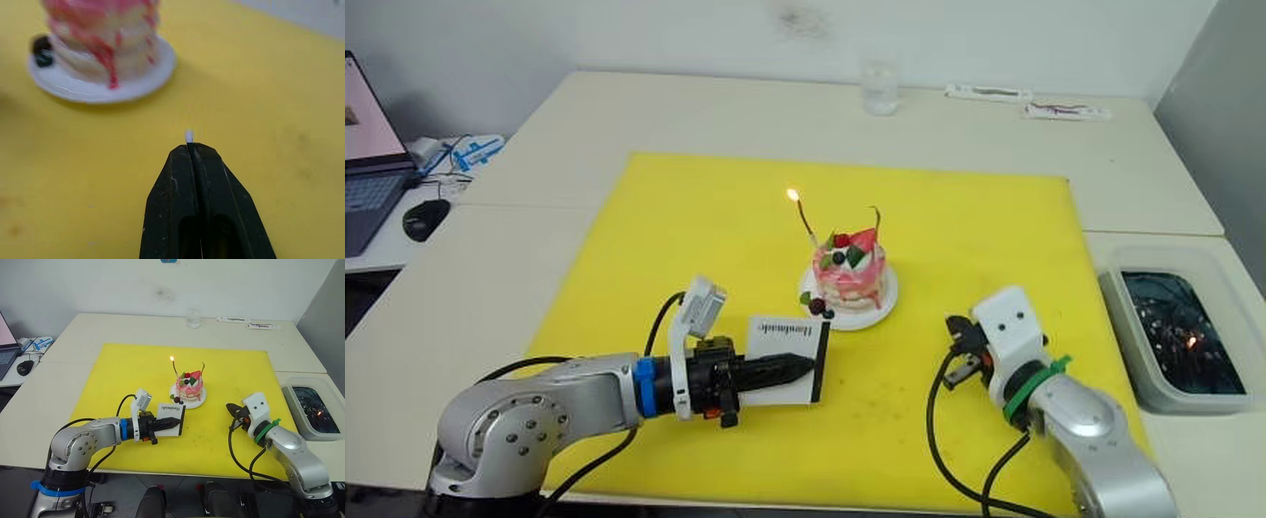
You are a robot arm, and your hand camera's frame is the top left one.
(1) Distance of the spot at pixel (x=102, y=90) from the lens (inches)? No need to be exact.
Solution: approx. 6 in
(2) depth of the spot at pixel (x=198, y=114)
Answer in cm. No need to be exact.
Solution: approx. 17 cm
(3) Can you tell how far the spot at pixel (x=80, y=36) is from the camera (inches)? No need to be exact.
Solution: approx. 5 in
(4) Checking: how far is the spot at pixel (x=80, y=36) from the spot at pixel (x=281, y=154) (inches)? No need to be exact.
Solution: approx. 6 in
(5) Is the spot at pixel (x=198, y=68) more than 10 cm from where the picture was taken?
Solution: yep
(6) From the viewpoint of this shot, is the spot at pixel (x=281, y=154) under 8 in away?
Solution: yep
